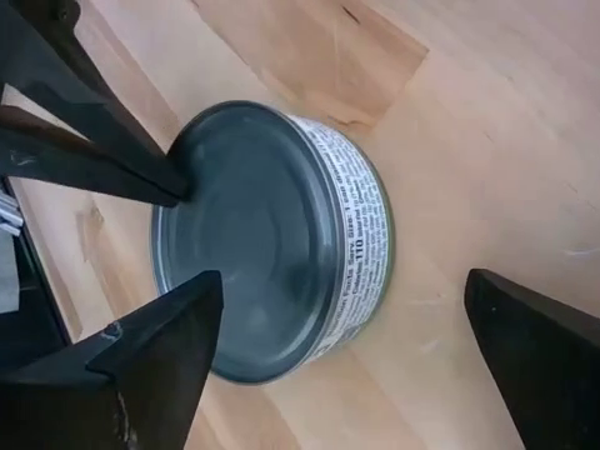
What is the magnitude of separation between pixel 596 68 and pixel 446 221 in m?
0.050

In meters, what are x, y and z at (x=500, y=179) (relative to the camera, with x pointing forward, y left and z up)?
(0.105, -0.053, 0.012)

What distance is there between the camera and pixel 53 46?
0.390ft

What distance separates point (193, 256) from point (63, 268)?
7.61 inches

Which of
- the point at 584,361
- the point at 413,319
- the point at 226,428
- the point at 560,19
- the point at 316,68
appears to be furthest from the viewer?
the point at 226,428

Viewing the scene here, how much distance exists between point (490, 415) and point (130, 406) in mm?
93

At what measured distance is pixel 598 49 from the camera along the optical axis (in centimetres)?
9.0

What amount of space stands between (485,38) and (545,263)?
0.061 m

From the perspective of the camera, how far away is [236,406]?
17.5cm

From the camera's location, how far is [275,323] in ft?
0.394

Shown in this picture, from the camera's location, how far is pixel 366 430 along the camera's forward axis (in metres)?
0.133

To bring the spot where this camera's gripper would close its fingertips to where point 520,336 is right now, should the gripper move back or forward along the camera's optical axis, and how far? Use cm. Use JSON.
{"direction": "back", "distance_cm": 2.6}

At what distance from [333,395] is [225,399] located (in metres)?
0.060

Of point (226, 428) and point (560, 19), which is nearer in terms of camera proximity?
point (560, 19)

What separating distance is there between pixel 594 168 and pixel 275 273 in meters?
0.085

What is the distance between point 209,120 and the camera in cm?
13.9

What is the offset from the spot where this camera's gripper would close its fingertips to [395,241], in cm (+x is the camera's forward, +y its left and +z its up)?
(1.6, -1.5, 1.3)

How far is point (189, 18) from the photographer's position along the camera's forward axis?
19.0 cm

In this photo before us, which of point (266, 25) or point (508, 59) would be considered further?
point (266, 25)

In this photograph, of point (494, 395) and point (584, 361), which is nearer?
point (584, 361)

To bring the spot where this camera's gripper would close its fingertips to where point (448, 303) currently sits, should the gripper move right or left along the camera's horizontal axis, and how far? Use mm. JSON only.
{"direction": "right", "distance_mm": 28}

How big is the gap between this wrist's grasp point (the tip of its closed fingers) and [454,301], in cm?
2.9

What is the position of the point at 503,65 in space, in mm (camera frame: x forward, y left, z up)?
(103, -53, 42)

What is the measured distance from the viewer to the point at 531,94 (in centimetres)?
9.9

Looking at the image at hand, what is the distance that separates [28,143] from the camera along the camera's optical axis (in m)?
0.128

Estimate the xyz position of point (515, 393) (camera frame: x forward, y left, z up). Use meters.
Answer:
(0.085, -0.046, -0.036)

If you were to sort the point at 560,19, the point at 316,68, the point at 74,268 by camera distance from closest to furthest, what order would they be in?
the point at 560,19 → the point at 316,68 → the point at 74,268
